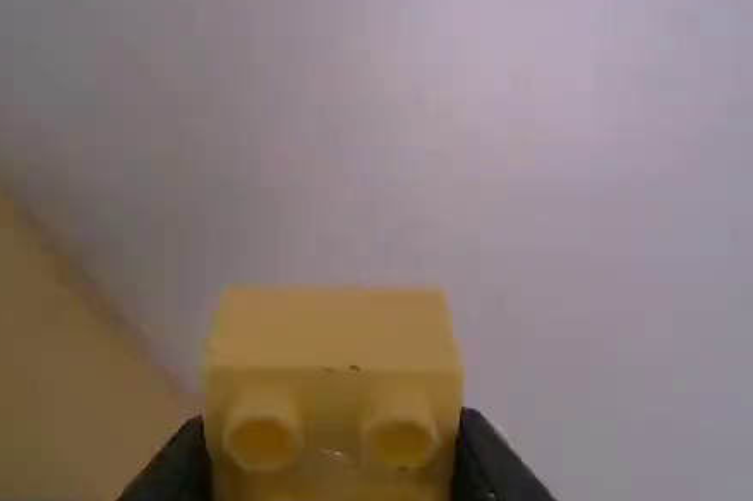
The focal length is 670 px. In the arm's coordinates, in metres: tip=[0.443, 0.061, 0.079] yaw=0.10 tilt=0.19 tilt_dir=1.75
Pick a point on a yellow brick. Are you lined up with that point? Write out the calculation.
Yellow brick: at (333, 345)
Spot straight below the gripper: (333, 450)
Error right in the image ≈ 0.001 m
Error up in the image ≈ 0.019 m
Image right, in the arm's axes = (cos(yaw), sin(yaw)) = (cos(0.10), sin(0.10)) = (0.995, 0.100)
Image up, in the arm's axes = (-sin(yaw), cos(yaw)) = (-0.100, 0.995)
Move = error right * image right + error up * image up = 0.001 * (0.995, 0.100) + 0.019 * (-0.100, 0.995) = (-0.001, 0.019) m
New position = tip + move = (0.443, 0.061) + (-0.001, 0.019) = (0.442, 0.080) m
Distance to move = sqrt((-0.001)^2 + 0.019^2) = 0.019 m
Lined up (within 0.02 m)? 0.019 < 0.02, so yes
